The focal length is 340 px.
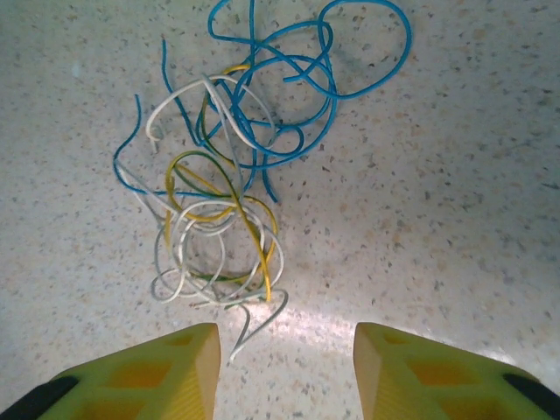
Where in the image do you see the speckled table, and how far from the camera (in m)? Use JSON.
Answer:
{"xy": [472, 192], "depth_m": 0.134}

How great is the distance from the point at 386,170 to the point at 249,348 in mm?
116

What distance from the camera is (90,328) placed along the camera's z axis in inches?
9.35

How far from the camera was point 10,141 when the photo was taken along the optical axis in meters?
0.26

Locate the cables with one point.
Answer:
(223, 200)

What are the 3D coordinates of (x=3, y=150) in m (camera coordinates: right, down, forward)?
(-0.214, -0.049, 0.262)

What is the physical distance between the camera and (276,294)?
17.4 centimetres

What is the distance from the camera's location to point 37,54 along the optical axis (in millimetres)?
235

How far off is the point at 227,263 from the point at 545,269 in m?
0.14

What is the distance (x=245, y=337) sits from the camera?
184 mm

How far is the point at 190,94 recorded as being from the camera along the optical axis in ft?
0.61

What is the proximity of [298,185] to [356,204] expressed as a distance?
2.9 cm

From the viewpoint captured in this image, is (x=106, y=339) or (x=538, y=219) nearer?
(x=538, y=219)

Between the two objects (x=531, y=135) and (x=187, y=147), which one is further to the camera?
(x=187, y=147)

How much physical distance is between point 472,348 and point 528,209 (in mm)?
60

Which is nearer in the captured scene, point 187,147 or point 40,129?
point 187,147

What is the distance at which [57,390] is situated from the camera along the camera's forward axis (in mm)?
61

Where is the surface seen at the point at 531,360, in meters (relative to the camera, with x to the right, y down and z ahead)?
(0.096, 0.056, 0.131)

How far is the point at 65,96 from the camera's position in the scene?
227 mm
